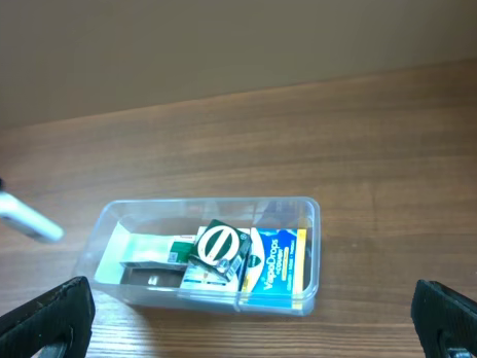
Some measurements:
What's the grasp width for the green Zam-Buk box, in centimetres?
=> 7.0 centimeters
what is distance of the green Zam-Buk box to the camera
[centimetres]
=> 43.3 centimeters
